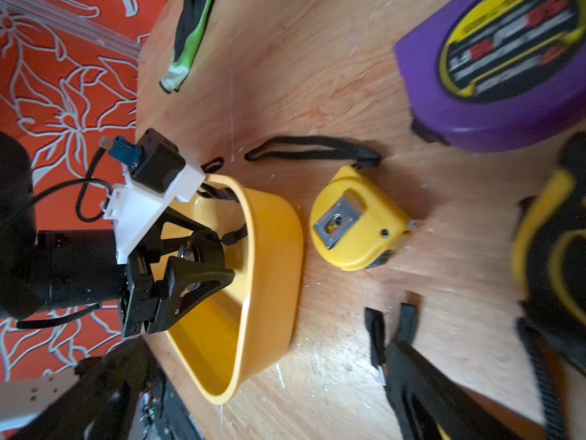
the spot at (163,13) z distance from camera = 20.6 in
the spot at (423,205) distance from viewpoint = 5.9 in
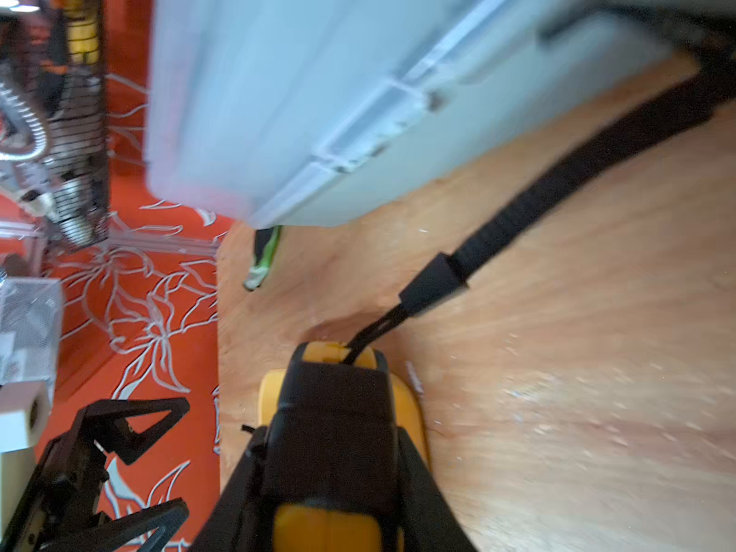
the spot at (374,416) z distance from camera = 3.2 in
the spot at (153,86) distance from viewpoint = 6.1 in
